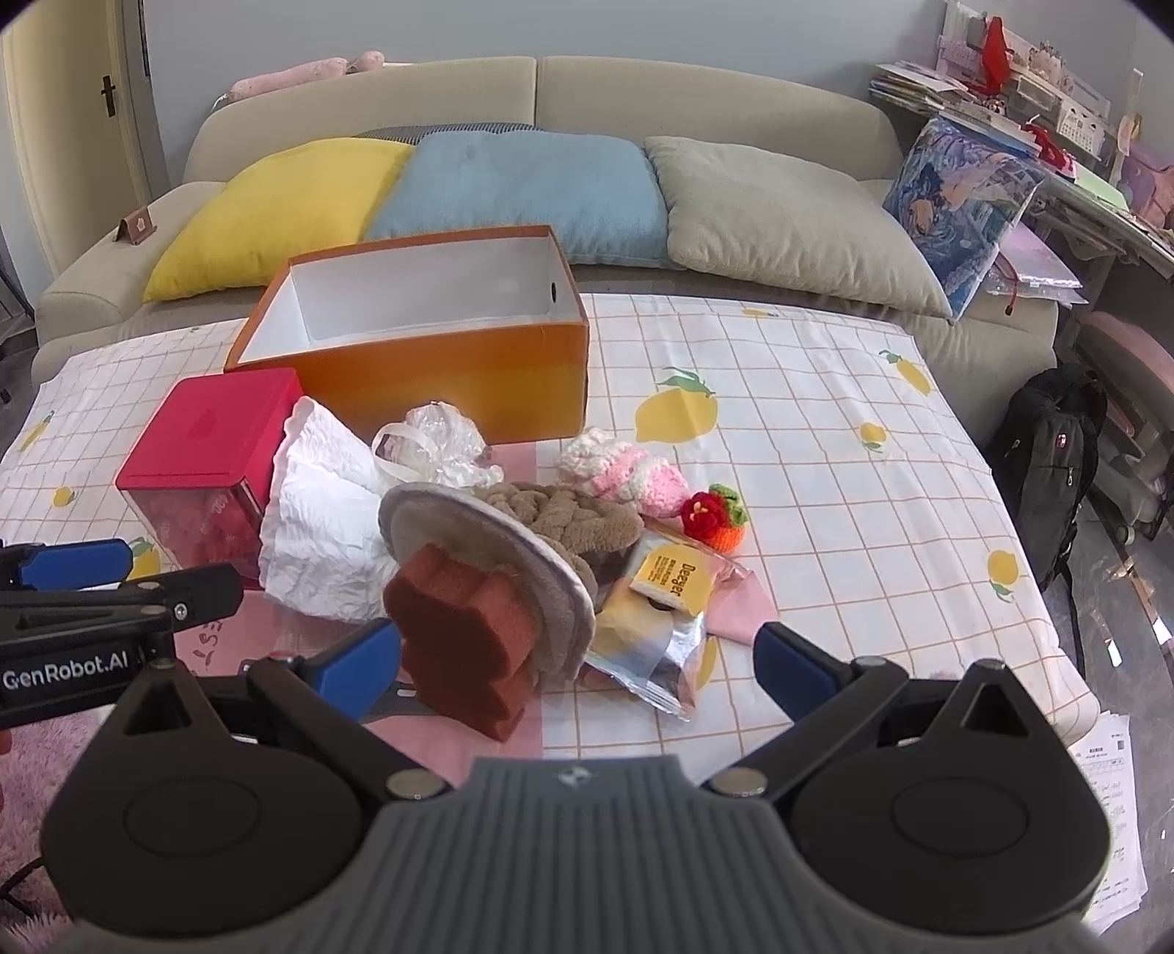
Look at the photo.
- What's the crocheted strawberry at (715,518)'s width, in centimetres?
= 4.6
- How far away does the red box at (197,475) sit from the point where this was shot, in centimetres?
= 27.8
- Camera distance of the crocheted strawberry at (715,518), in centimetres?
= 36.1
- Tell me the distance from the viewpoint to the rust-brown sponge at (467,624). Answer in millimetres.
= 234
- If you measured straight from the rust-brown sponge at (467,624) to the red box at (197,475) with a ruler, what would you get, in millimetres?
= 202
